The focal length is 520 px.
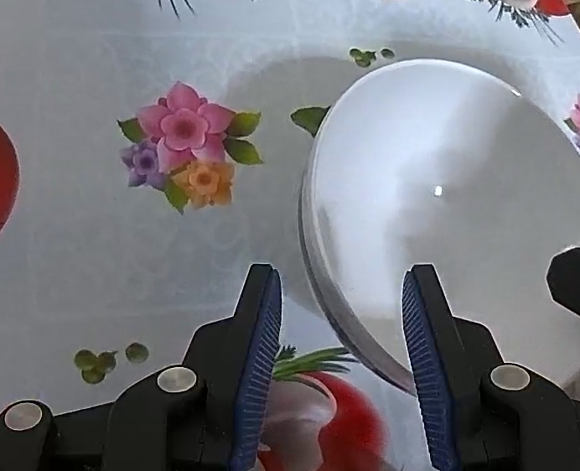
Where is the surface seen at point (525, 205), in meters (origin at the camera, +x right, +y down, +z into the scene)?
(0.082, -0.009, 0.168)

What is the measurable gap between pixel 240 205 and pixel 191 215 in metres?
0.02

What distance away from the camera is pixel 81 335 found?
16.8cm

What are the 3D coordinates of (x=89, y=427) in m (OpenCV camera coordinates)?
(-0.032, 0.032, 0.075)

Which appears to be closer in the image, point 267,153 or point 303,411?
point 303,411

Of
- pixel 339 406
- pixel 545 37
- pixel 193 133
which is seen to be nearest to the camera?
pixel 339 406

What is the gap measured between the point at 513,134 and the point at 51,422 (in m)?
0.16

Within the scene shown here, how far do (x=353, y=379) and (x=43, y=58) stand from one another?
0.599ft

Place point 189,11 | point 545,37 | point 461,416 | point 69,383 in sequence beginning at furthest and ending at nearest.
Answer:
1. point 545,37
2. point 189,11
3. point 69,383
4. point 461,416

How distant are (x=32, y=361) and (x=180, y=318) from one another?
56mm

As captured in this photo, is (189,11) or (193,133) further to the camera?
(189,11)

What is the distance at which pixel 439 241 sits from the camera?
0.17 metres

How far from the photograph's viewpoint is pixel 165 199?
192 mm

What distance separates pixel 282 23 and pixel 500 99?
4.83 inches

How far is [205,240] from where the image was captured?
192 mm

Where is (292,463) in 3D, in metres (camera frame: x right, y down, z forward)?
(0.000, 0.082, 0.172)

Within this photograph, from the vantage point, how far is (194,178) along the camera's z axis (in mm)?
199

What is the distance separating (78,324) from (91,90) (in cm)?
9.5

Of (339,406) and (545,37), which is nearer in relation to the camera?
(339,406)

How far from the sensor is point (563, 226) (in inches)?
6.34

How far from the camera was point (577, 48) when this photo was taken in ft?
0.98

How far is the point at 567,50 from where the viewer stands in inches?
11.66

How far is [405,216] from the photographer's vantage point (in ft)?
0.55
